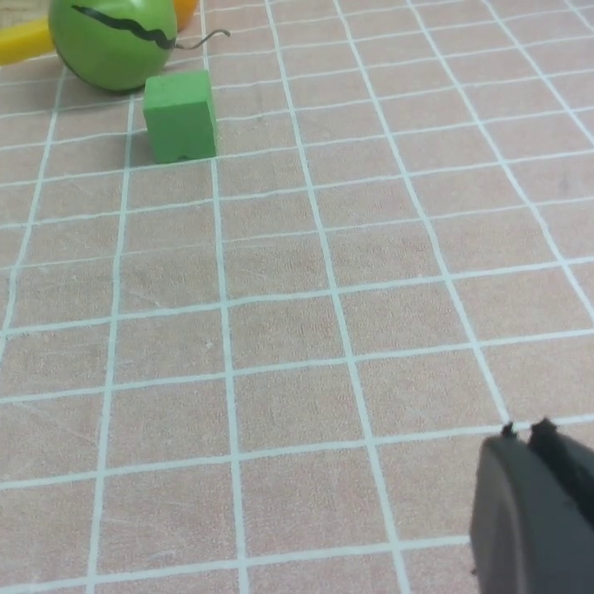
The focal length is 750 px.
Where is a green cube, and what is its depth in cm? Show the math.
Location: (179, 115)
Endpoints: (174, 72), (185, 161)
Size in pixels = √((185 − 174)² + (161 − 72)²) = 90 px
Real size ≈ 4.9 cm
Distance = focal length × real size / size in pixels = 750 × 4.9 / 90 = 40.8 cm
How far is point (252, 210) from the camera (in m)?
0.378
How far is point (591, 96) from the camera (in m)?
0.420
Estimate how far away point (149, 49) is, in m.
0.450
